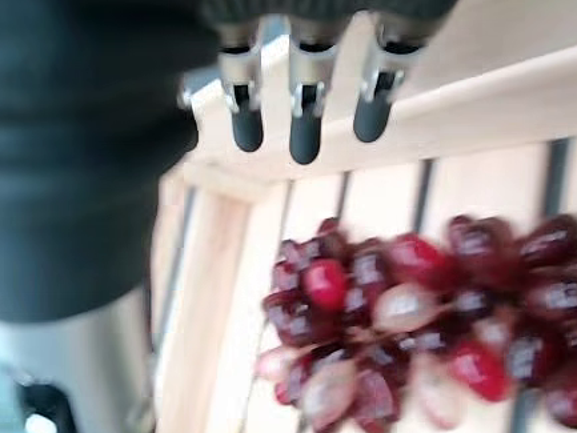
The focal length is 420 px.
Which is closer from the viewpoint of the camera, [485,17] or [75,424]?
[75,424]

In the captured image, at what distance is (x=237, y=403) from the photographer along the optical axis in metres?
0.33

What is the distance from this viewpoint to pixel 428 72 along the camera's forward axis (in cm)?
19.2

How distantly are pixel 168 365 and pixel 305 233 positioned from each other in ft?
0.50

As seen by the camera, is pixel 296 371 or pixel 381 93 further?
pixel 296 371

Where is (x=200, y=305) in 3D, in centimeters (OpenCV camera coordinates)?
(-7.4, 7.6, 34.5)

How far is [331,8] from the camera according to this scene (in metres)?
0.08

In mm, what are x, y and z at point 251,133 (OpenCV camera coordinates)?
(-15, -33, 174)

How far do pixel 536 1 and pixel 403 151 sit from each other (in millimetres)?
108

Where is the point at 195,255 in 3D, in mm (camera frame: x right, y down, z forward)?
(-78, 32, 344)

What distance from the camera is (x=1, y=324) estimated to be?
0.06m

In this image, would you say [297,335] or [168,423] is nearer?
[297,335]

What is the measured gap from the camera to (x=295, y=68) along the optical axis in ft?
0.48

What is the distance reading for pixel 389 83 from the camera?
141 millimetres

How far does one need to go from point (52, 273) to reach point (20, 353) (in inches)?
0.72

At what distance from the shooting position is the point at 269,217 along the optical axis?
356mm

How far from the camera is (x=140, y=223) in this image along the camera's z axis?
0.06 m

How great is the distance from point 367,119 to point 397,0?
0.08m

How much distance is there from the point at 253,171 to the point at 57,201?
0.937ft

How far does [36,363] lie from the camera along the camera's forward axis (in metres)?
0.07

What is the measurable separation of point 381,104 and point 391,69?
18mm

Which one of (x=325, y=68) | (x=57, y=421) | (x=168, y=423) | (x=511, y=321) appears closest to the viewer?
(x=57, y=421)

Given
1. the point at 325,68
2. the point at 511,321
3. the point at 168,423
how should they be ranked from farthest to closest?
the point at 168,423, the point at 511,321, the point at 325,68
